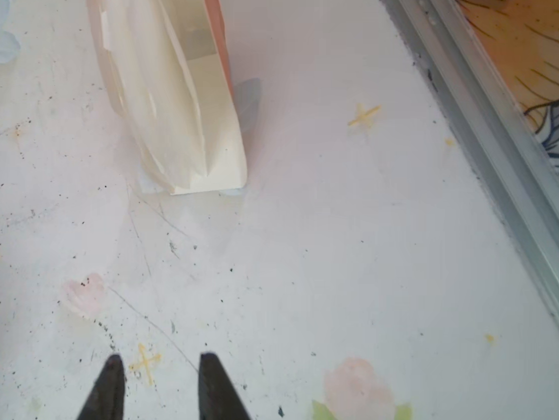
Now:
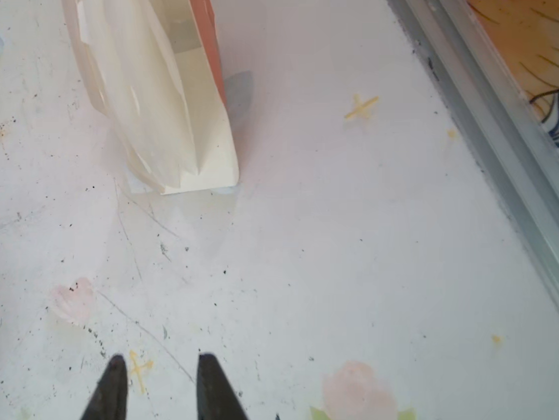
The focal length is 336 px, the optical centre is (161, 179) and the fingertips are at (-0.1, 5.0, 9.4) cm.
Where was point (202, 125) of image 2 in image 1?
[212, 128]
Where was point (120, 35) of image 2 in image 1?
[140, 43]
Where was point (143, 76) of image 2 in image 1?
[161, 82]
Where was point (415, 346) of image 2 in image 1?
[412, 343]
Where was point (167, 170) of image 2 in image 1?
[178, 172]
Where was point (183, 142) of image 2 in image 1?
[194, 145]
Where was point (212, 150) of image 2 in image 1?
[221, 153]
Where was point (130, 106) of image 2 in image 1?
[147, 110]
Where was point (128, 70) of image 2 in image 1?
[147, 75]
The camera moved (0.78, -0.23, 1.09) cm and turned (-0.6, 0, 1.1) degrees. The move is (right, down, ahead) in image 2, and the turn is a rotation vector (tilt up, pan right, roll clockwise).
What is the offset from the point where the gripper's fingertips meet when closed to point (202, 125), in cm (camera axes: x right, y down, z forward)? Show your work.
Same point in image 1: (212, 128)
Lens distortion: small, but non-square pixels can throw off triangulation
Depth ≈ 18.8 cm
Right of the camera = (x − centre x) × depth ÷ focal length = (202 − 161) × 18.8 ÷ 336 = 2.3 cm
Down from the camera = (y − centre y) × depth ÷ focal length = (125 − 179) × 18.8 ÷ 336 = -3.0 cm
Offset = (right, down, depth) − fingertips = (2.3, -3.0, 18.8) − (-0.1, 5.0, 9.4) = (2.4, -8.0, 9.4) cm
Is that point where the fingertips would close? no
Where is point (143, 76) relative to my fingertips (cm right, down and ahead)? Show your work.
Same point in image 1: (161, 82)
Lens distortion: small
With the camera's turn undone = (161, 82) rotated by (0.6, 0, -1.1) degrees = (159, 78)
Parallax in x = 159 − 143 = 16 px
Pixels from centre = 159 − 161 = -2 px
Depth = (focal length × move right − pixels from centre × move ahead) ÷ parallax = (336 × 0.78 − (-2) × 1.09) ÷ 16 = (262.08 − (-2.18)) ÷ 16 = 264.26 ÷ 16 = 16.5 cm
Right of the camera ≈ -0.9 cm
Down from the camera ≈ -4.7 cm
Offset = (right, down, depth) − fingertips = (-0.9, -4.7, 16.5) − (-0.1, 5.0, 9.4) = (-0.8, -9.7, 7.1) cm
Is that point where the fingertips would close? no
